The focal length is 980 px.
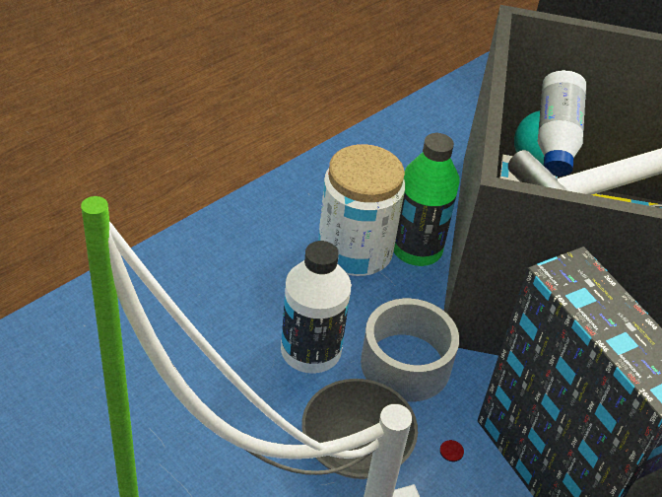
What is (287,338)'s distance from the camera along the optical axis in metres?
0.948

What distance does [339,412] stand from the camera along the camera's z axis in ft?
3.033

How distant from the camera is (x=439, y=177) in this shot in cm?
99.9

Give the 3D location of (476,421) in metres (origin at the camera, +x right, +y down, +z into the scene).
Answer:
(0.140, 0.166, 0.941)

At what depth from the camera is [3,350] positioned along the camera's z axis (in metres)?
0.955

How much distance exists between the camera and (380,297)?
1042 mm

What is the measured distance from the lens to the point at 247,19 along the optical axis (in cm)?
278.7

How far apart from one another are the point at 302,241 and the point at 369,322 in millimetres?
174

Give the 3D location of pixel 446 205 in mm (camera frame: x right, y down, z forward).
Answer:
(121, -45, 1021)

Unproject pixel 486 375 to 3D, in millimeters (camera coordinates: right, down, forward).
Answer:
(155, 127, 981)

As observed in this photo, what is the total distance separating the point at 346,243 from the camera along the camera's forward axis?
3.350ft

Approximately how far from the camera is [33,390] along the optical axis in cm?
92.6

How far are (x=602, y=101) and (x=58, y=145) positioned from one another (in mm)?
1565

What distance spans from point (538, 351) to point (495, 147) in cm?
19.4

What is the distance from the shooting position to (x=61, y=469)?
870mm
